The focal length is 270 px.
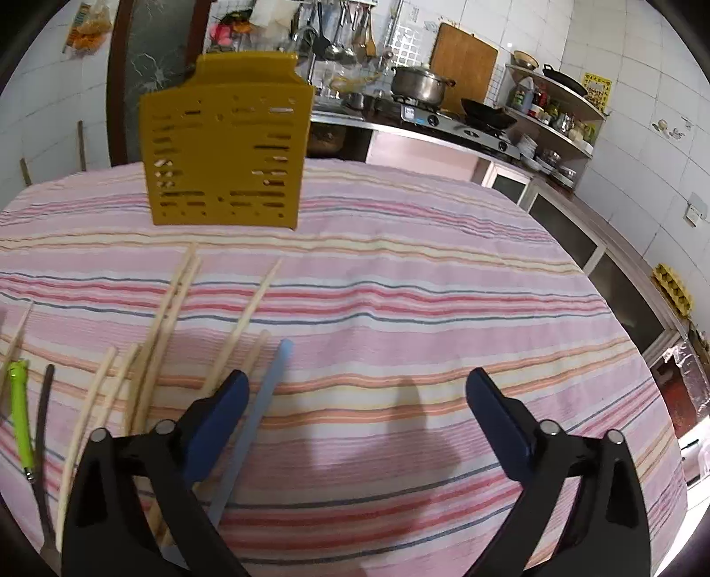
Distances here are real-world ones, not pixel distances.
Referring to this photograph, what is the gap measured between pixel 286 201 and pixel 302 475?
0.21 meters

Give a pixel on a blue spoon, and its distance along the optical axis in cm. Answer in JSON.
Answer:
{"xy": [253, 422], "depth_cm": 11.7}

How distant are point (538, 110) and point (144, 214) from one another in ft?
6.51

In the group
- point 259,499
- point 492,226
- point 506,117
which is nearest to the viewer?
point 259,499

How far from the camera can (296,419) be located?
0.12 m

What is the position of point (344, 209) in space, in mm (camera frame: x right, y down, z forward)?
(-12, -87, 281)

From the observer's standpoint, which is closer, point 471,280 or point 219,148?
point 219,148

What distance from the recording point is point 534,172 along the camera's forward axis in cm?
118.9

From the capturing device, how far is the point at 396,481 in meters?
0.11

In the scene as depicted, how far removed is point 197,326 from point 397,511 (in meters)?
0.15

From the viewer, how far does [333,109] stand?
954 mm

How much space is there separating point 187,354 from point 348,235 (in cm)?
16.9

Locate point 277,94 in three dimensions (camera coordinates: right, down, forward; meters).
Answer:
(-0.059, -0.148, 0.161)

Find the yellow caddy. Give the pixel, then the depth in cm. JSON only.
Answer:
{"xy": [224, 142], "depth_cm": 17.9}

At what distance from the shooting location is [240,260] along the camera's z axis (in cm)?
19.6

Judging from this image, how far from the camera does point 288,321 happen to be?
0.17 meters

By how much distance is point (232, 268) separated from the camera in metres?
0.19

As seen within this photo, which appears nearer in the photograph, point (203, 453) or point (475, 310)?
point (203, 453)

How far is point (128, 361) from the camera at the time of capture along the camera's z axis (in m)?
0.12
